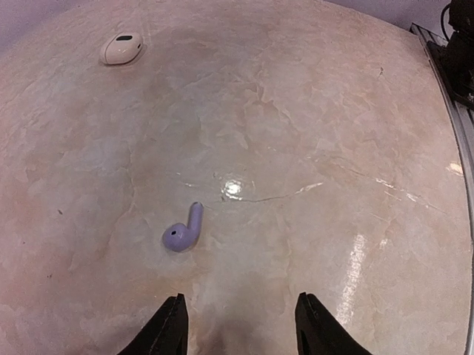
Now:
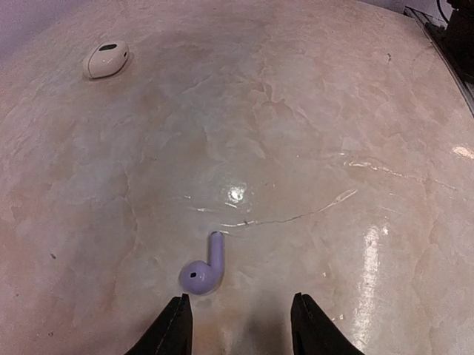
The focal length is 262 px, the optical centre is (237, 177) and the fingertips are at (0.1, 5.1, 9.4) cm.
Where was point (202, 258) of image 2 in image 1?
[183, 222]
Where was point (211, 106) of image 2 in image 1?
[208, 100]
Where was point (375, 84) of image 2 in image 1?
[360, 95]
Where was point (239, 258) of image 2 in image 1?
[213, 226]
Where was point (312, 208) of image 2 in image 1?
[280, 194]
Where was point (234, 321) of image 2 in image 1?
[202, 276]
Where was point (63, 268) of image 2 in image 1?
[67, 222]
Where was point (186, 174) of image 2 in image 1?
[179, 154]
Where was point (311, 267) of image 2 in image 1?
[272, 241]
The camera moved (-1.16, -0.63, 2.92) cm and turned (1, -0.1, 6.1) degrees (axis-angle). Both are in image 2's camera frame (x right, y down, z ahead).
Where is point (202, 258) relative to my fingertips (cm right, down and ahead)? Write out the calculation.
Match in image 1: (183, 222)
Lens distortion: small
With the camera's turn undone = (183, 222) rotated by (-1, 0.1, -6.1) degrees = (189, 232)
Shift in y = 232 - 258 = -26 px
Pixels from centre = 232 - 177 = 55 px
Depth = (focal length * move down - pixels from centre * move ahead) / shift = (262 * (-0.63) - 55 * 2.92) / (-26) = (-165.06 - 160.6) / (-26) = -325.66 / (-26) = 12.5 cm
Right of the camera = (x - centre x) * depth / focal length = (202 - 237) * 12.5 / 262 = -1.7 cm
Down from the camera = (y - centre y) * depth / focal length = (258 - 177) * 12.5 / 262 = 3.9 cm
Offset = (right, down, depth) - fingertips = (-1.7, 3.9, 12.5) - (0.1, 5.1, 9.4) = (-1.8, -1.2, 3.1) cm
Between the fingers? no
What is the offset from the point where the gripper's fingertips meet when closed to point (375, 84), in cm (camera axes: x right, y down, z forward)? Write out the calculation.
Match in image 1: (360, 95)
Lens distortion: too large to triangulate
Estimated depth ≈ 20.9 cm
Right of the camera ≈ 12.7 cm
Down from the camera ≈ -8.6 cm
Offset = (right, down, depth) - fingertips = (12.7, -8.6, 20.9) - (0.1, 5.1, 9.4) = (12.6, -13.7, 11.5) cm
Between the fingers? no
